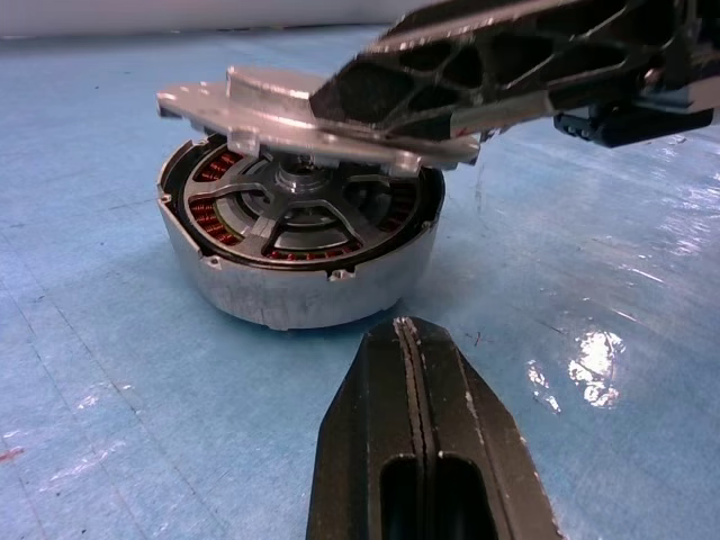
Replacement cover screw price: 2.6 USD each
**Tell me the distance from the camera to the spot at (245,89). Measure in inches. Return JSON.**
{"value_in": 5}

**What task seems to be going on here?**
A gripper seems to be lifting the metal cover off a motor or placing it back on.

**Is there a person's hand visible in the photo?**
No, there is no person's hand visible in the photo.

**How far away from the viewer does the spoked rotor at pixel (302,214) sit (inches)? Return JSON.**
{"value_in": 5}

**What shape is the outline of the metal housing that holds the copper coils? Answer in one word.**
Round

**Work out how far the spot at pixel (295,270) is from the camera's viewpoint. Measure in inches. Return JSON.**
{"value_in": 5}

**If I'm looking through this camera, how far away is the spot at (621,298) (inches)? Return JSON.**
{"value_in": 7}

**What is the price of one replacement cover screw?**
One replacement cover screw costs 2.6 USD.

